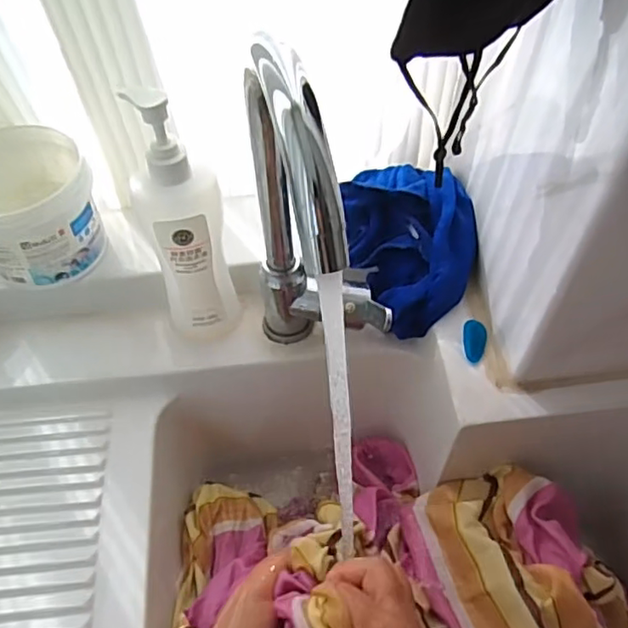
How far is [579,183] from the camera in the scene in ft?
1.177

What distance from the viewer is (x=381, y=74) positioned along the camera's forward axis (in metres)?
0.572

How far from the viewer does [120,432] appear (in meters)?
0.523

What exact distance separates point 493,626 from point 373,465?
0.679 feet

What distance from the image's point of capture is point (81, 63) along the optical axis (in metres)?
0.492

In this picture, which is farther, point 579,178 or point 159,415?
point 159,415

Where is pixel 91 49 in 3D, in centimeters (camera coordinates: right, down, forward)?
(-17.3, -20.4, 48.0)

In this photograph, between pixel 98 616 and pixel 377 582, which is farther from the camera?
pixel 98 616

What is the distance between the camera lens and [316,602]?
0.342m

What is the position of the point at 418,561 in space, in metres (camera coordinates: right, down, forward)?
(0.083, 0.196, 0.465)

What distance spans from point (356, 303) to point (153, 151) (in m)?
0.202

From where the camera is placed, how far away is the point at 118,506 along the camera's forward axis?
1.575ft

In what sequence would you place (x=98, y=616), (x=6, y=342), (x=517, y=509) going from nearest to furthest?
(x=98, y=616)
(x=517, y=509)
(x=6, y=342)

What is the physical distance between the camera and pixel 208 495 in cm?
55.5

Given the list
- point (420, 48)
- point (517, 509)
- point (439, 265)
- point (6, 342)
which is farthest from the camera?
point (6, 342)

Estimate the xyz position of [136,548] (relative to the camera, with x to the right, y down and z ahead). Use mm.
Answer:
(-140, 185, 459)

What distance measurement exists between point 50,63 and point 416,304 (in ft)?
1.174

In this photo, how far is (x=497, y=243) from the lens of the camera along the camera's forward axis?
49.2 cm

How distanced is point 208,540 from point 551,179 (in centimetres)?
40.1

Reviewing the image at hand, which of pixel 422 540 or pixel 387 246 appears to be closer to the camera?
pixel 422 540

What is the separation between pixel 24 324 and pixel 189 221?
0.912ft

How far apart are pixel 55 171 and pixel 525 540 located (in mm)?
523

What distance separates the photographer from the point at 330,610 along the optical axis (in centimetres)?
33.3
